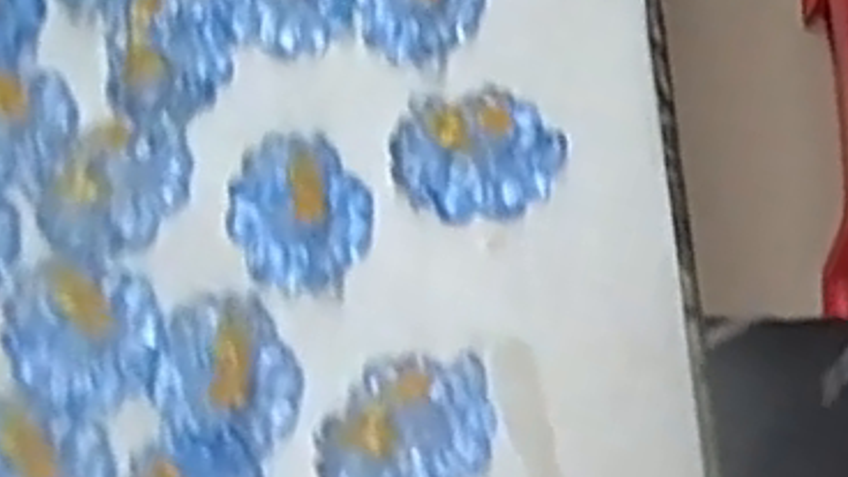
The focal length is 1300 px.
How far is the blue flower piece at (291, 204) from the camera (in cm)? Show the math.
Endpoints: (297, 133), (297, 294)
Real size ≈ 3.6 cm
Size in pixels = 294 − 133 = 161 px
Depth = focal length × real size ÷ size in pixels = 1300 × 3.6 ÷ 161 = 29.1 cm
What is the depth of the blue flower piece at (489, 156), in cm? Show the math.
Endpoints: (390, 156), (567, 156)
Real size ≈ 4.0 cm
Size in pixels = 567 − 390 = 177 px
Depth = focal length × real size ÷ size in pixels = 1300 × 4.0 ÷ 177 = 29.4 cm
